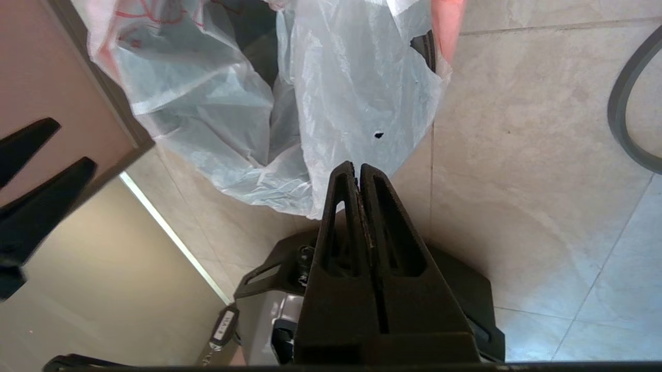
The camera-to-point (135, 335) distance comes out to 116.2 centimetres.
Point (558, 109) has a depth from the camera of 45.0 centimetres.
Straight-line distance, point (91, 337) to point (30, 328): 17.9 centimetres.
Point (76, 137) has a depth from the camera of 59.9 centimetres.
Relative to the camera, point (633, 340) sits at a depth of 67.8 centimetres.
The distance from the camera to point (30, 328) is 89.7 centimetres.
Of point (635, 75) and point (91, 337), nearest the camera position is point (635, 75).
